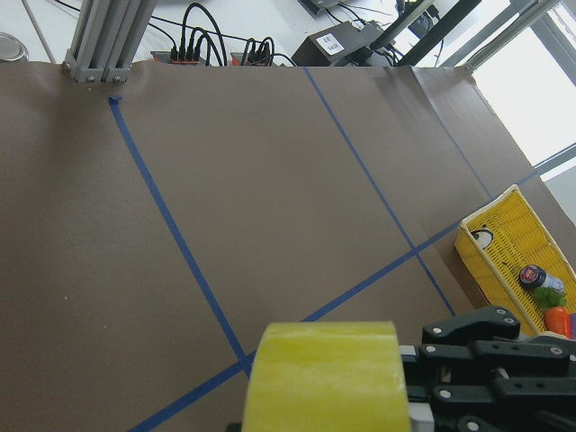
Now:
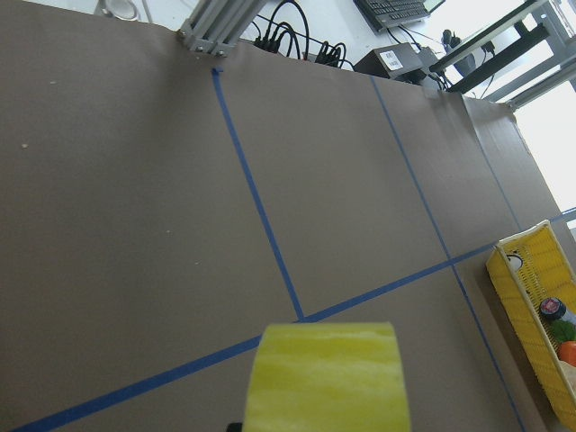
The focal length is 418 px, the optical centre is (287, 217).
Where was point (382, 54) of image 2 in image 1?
[319, 39]
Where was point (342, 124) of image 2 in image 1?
[275, 127]
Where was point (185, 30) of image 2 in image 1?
[69, 61]
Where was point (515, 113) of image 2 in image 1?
[473, 75]
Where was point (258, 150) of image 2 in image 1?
[175, 178]
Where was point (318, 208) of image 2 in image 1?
[254, 227]
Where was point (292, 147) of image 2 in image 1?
[217, 165]
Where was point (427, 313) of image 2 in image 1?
[392, 314]
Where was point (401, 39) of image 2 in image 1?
[343, 17]
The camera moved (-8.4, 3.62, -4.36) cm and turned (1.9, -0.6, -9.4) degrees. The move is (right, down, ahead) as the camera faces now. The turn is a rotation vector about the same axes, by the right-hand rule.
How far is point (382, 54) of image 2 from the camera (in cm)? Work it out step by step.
Same point in image 1: (319, 39)
Lens distortion: small
With the camera's turn undone = (319, 39) rotated by (-1.9, 0.6, 9.4) degrees = (350, 63)
Parallax in x = 350 − 382 = -32 px
Pixels from centre = 350 − 287 = 63 px
Depth = (focal length × move right − pixels from centre × move ahead) ÷ parallax = (418 × (-8.4) − 63 × (-4.36)) ÷ (-32) = (-3511.2 − (-274.68)) ÷ (-32) = -3236.52 ÷ (-32) = 101.1 cm
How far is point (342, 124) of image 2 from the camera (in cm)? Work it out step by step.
Same point in image 1: (275, 127)
Lens distortion: small
With the camera's turn undone = (275, 127) rotated by (-1.9, 0.6, 9.4) degrees = (293, 141)
Parallax in x = 293 − 342 = -49 px
Pixels from centre = 293 − 287 = 6 px
Depth = (focal length × move right − pixels from centre × move ahead) ÷ parallax = (418 × (-8.4) − 6 × (-4.36)) ÷ (-49) = (-3511.2 − (-26.16)) ÷ (-49) = -3485.04 ÷ (-49) = 71.1 cm
